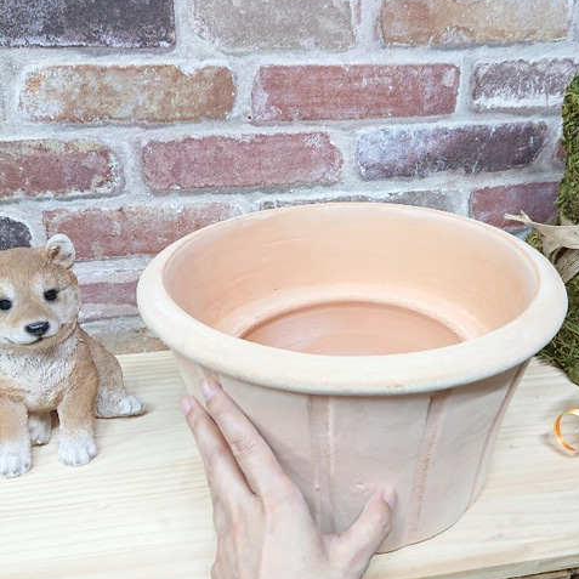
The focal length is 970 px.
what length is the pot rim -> ~26.6 cm
